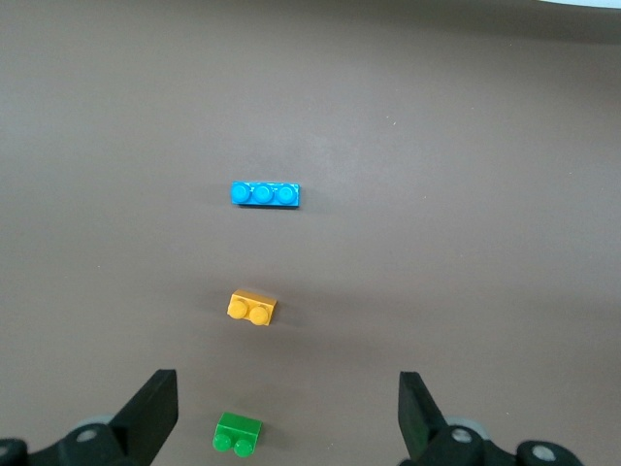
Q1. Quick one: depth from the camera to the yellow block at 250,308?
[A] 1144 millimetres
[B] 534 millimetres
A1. [B]

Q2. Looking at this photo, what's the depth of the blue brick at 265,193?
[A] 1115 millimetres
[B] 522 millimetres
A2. [B]

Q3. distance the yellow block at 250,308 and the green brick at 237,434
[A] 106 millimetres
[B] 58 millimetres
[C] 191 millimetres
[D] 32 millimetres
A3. [C]

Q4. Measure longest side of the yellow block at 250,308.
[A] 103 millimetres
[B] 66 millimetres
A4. [B]

